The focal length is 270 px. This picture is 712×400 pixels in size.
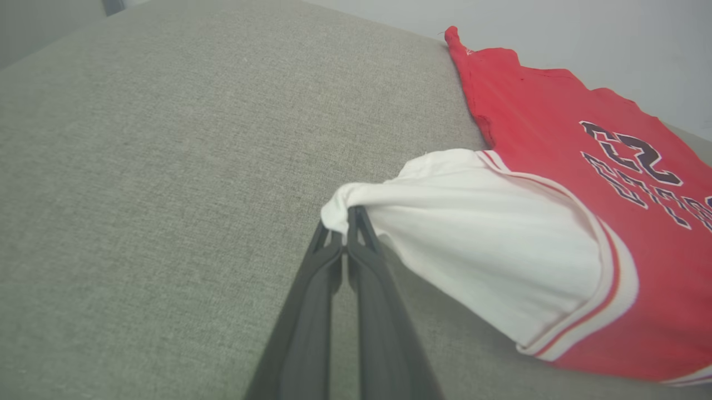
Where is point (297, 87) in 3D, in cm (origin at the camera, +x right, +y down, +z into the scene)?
(-5.1, -9.1, 23.6)

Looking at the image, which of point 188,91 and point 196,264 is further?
point 188,91

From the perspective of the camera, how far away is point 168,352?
122 millimetres

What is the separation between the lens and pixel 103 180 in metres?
0.157

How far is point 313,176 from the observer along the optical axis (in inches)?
7.17

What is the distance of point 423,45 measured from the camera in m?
0.367

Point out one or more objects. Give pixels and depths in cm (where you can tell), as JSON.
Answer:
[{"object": "garment", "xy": [534, 145]}, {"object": "grey cushion", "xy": [167, 167], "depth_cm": 16.8}]

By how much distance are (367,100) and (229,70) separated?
12.5cm

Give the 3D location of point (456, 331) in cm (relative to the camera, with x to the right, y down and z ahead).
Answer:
(5.6, 7.8, 14.9)

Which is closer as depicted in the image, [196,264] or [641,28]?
[196,264]

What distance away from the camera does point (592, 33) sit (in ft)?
1.731

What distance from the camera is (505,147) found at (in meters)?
0.225

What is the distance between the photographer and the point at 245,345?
0.428 feet

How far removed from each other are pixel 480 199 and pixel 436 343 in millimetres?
84

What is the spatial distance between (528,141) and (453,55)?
0.177 m

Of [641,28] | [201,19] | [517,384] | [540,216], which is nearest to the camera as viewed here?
[540,216]

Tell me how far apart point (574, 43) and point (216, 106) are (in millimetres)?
707

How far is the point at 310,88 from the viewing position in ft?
0.780
